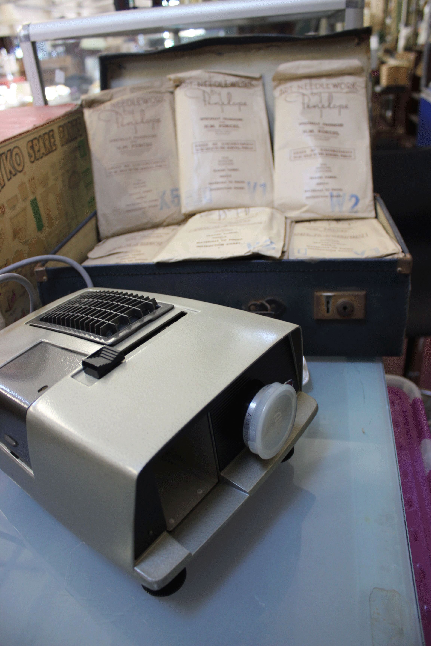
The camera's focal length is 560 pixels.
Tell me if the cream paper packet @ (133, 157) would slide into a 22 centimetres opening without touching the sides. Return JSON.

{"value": true}

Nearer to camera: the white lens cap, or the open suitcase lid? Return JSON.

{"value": "white lens cap"}

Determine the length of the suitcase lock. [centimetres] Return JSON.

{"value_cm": 5.5}

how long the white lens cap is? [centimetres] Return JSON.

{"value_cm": 5.9}

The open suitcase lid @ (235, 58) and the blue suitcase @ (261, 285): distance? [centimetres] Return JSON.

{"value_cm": 39.9}

